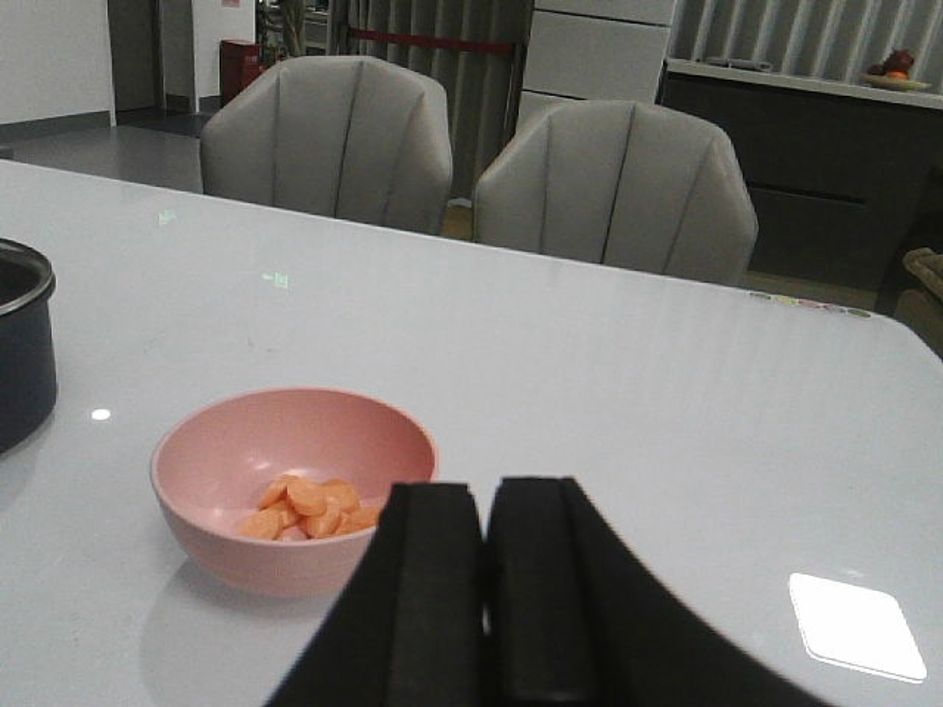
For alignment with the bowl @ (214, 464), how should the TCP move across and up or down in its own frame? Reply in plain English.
The gripper should go 13.7 cm to the left and 12.5 cm down.

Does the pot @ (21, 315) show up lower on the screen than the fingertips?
No.

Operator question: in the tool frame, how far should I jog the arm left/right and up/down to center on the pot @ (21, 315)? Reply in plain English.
Aligning the claw with the pot @ (21, 315) in the end effector's frame takes 24.5 cm to the left and 5.7 cm down.

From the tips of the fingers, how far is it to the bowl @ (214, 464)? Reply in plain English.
29.8 cm, roughly.

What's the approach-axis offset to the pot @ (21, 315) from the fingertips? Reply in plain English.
27.3 cm along the approach axis.

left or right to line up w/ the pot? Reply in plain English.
For the pot, it's left.

